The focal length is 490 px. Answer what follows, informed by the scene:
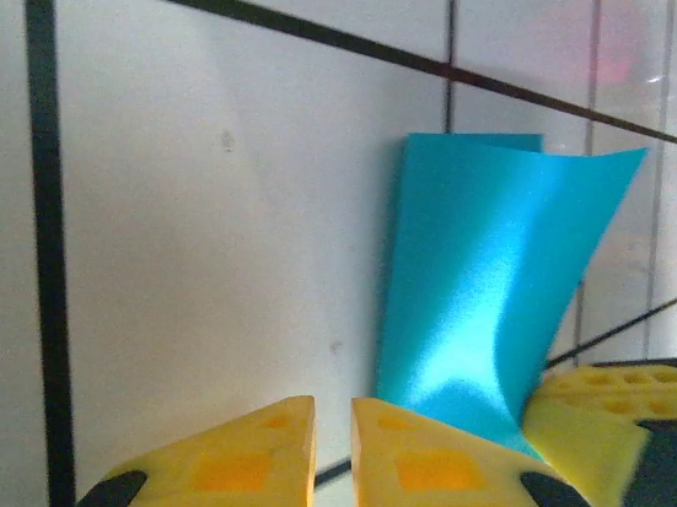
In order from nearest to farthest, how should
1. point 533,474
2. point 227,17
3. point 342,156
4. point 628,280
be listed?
1. point 533,474
2. point 227,17
3. point 342,156
4. point 628,280

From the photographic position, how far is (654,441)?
154 millimetres

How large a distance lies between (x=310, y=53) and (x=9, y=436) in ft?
0.28

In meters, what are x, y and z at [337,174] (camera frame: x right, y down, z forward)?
(0.000, -0.018, 0.108)

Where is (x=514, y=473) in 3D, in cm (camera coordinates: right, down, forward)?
(2.3, 2.9, 6.5)

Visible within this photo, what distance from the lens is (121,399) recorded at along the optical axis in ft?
0.26

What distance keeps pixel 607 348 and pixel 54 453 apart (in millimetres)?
241

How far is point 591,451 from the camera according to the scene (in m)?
0.16

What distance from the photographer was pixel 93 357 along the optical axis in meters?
0.08

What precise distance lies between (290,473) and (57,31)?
0.232 ft

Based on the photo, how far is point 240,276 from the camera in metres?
0.09

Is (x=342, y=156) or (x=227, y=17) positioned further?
(x=342, y=156)

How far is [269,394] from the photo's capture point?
10.1 cm

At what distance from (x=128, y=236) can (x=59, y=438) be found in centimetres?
3.3

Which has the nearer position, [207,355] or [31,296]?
[31,296]

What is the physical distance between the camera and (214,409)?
93 mm

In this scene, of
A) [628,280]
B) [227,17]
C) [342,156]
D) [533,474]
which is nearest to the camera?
[533,474]

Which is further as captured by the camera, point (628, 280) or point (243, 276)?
point (628, 280)

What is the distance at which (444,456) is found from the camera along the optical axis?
0.07 meters

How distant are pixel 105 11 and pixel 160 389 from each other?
63 mm

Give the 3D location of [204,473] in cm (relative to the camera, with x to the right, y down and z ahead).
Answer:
(-1.9, 3.2, 7.0)

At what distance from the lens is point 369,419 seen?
0.08 metres

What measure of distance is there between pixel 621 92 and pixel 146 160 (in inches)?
8.78
